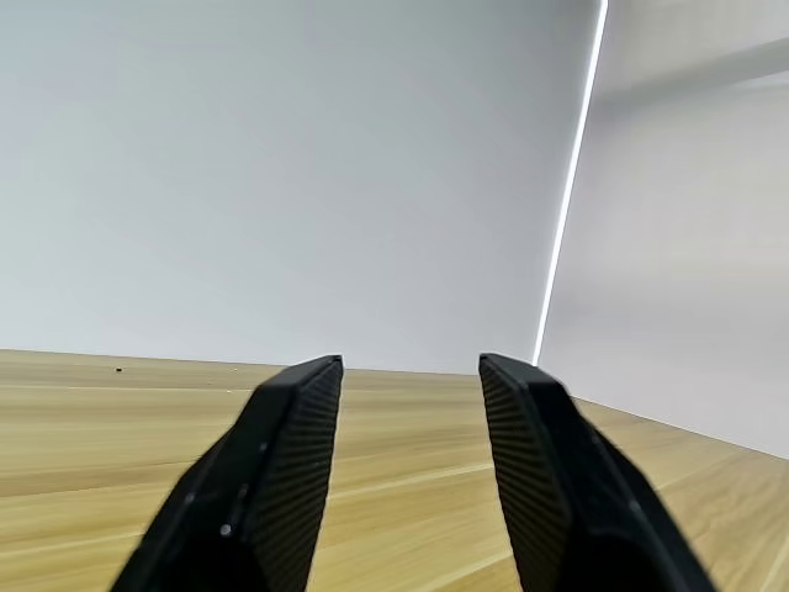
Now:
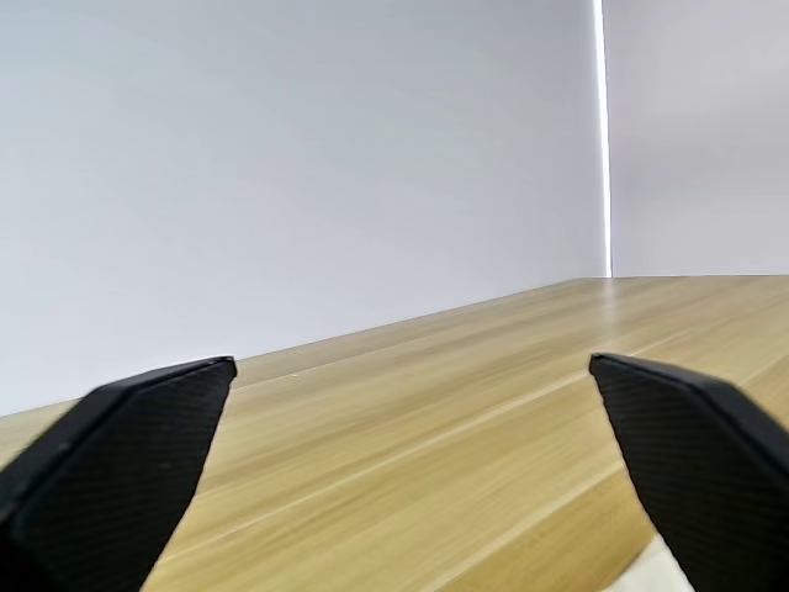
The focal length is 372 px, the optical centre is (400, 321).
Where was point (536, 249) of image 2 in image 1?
[478, 340]
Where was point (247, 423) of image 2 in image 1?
[169, 428]
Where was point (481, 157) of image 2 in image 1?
[455, 248]
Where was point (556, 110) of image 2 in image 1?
[523, 233]
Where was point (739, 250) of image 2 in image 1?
[635, 393]
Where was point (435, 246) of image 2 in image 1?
[395, 309]
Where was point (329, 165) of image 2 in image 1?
[325, 209]
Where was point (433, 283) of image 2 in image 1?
[382, 341]
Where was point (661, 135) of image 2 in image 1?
[596, 281]
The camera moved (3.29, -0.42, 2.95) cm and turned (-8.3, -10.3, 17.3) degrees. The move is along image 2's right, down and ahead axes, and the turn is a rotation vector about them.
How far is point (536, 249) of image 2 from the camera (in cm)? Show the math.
Match in image 1: (478, 340)
Lens distortion: small
With the camera's turn undone = (478, 340) rotated by (8.3, 10.3, -17.3) degrees = (545, 250)
Parallax in x = 545 - 536 = 9 px, too small to triangulate
Depth ≈ 84.9 cm
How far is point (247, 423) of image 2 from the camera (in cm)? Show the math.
Match in image 1: (169, 428)
Lens distortion: small
With the camera's turn undone = (169, 428) rotated by (8.3, 10.3, -17.3) degrees = (288, 413)
Parallax in x = 288 - 247 = 41 px
Pixels from centre = 288 - 400 = -112 px
Depth = (focal length * move right - pixels from centre * move ahead) / parallax = (372 * 3.29 - (-112) * 2.95) / 41 = (1223.88 - (-330.4)) / 41 = 1554.28 / 41 = 37.9 cm
